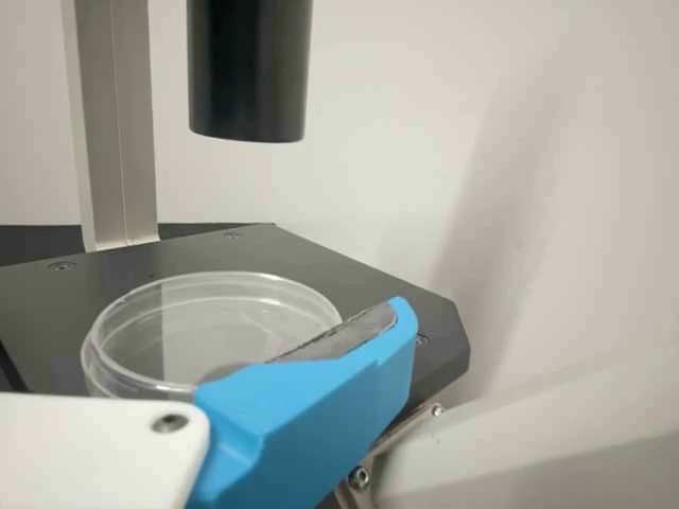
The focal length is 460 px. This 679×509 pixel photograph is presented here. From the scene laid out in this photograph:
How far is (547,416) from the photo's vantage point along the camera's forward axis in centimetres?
10.0

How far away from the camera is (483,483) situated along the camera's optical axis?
108mm

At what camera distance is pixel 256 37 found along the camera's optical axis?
166mm

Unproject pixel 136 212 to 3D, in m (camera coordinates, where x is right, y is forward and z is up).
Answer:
(-0.132, 0.300, 0.026)

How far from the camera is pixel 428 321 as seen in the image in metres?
0.208

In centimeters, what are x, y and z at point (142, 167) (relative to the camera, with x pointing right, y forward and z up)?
(-12.5, 29.4, 5.5)

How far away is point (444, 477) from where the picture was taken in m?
0.117

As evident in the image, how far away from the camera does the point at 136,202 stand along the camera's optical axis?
0.298m

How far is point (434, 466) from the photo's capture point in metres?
0.119

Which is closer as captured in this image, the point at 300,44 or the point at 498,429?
the point at 498,429

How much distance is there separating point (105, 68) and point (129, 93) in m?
0.018

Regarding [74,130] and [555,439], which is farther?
[74,130]

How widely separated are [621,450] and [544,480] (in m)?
0.018

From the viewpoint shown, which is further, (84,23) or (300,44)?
(84,23)

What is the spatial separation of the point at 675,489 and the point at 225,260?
0.217m

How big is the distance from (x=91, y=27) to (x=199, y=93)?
0.128m

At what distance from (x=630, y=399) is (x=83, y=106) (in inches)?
11.19

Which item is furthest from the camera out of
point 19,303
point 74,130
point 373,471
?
point 74,130

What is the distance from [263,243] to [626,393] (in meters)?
0.227

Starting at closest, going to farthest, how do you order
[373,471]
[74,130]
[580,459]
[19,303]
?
[580,459] → [373,471] → [19,303] → [74,130]

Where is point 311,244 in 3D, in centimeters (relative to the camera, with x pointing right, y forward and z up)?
(-1.8, 29.5, 0.6)

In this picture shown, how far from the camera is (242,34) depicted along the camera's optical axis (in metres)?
0.165

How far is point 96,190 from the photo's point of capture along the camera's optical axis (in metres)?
0.279
